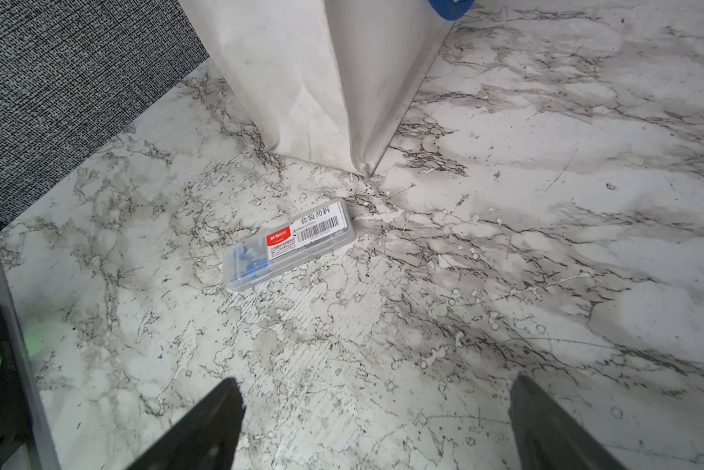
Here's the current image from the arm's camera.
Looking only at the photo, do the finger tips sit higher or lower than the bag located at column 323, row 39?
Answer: lower
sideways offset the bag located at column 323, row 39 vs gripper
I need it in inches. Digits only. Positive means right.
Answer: -1.6
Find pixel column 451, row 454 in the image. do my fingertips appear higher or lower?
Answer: higher
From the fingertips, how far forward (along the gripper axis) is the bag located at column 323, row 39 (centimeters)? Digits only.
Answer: 19.6
